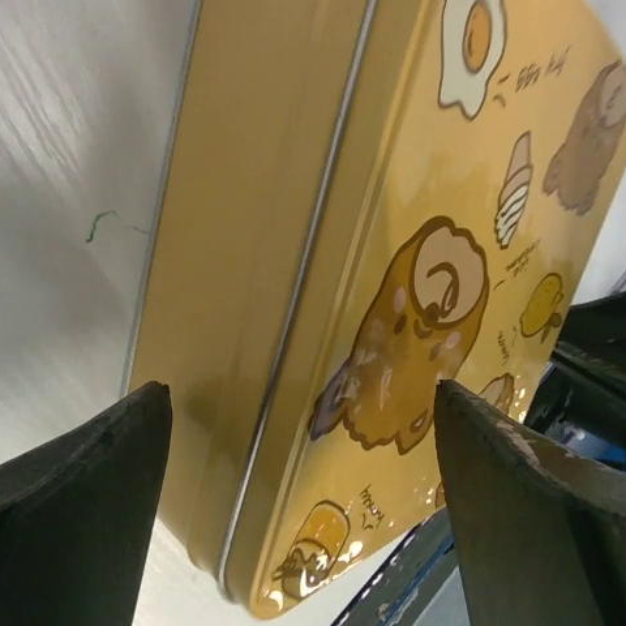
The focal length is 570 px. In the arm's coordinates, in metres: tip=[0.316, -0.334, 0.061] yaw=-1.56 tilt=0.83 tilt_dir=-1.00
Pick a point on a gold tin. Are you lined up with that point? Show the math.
Gold tin: at (403, 142)
Spot straight below the gripper: (300, 385)
Gap right in the picture ≈ 0.014 m
Gap up in the picture ≈ 0.064 m
Picture right, in the arm's axes = (cos(yaw), sin(yaw)) = (cos(-1.56), sin(-1.56)) = (0.011, -1.000)
Picture up, in the arm's axes = (-sin(yaw), cos(yaw)) = (1.000, 0.011)
Move = gap right × picture right + gap up × picture up = 0.014 × (0.011, -1.000) + 0.064 × (1.000, 0.011) = (0.064, -0.013) m
Target = tip + move = (0.316, -0.334) + (0.064, -0.013) = (0.380, -0.347) m
Length of the move = √(0.064² + (-0.013)²) = 0.065 m
Lined up (within 0.02 m)? 0.065 ≥ 0.02, so no
